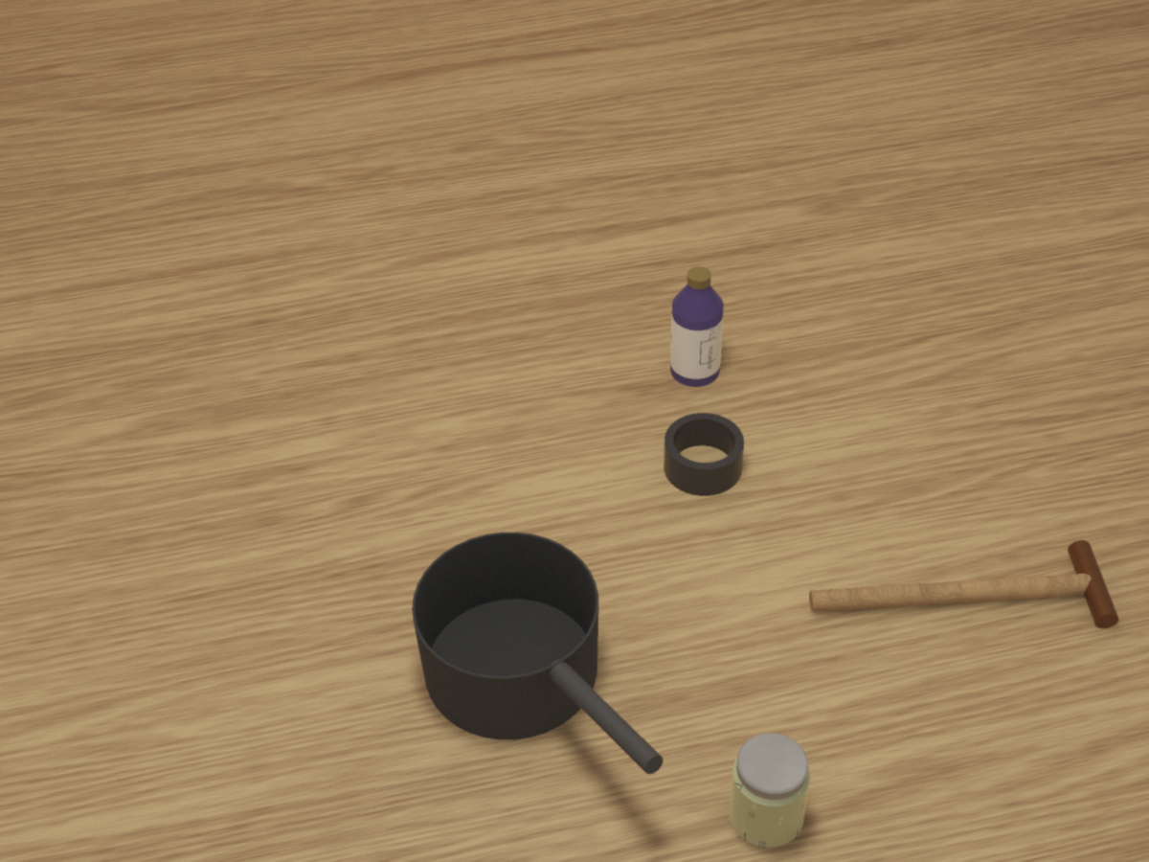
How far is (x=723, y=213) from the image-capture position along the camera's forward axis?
2.331m

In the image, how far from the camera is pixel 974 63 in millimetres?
2606

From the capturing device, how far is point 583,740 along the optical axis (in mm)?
1677

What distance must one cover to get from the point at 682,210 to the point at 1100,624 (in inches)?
35.68

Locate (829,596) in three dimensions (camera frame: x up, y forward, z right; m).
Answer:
(-0.188, 1.778, 0.291)

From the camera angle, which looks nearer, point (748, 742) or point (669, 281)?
point (748, 742)

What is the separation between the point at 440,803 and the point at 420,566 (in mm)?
325

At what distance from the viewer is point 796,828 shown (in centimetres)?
157.1

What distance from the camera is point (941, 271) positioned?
2.223 meters

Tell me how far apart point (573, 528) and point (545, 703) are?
30.2 cm

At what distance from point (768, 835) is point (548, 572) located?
39.0 centimetres

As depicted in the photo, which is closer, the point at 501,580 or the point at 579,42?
the point at 501,580

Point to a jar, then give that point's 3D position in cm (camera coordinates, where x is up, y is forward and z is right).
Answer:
[769, 790], at (-34.8, 151.1, 18.9)

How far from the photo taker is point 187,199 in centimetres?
238.6

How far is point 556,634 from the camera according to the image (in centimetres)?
177.5

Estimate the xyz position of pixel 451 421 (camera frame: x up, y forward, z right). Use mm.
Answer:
(12, 2029, -160)

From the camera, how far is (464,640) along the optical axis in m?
1.772
